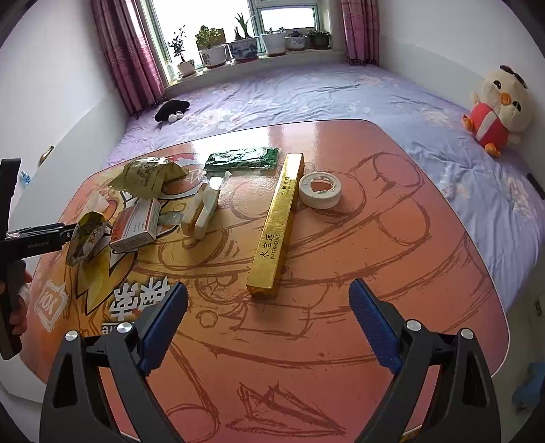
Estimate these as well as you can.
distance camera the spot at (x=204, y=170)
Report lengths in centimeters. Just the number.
25.0

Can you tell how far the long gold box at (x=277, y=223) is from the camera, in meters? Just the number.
0.164

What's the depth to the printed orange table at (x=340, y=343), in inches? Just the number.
4.4

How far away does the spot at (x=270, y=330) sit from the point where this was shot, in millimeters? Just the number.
124

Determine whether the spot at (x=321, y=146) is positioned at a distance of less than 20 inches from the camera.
Yes.

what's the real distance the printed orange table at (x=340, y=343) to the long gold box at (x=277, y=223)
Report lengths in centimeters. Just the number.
9.7

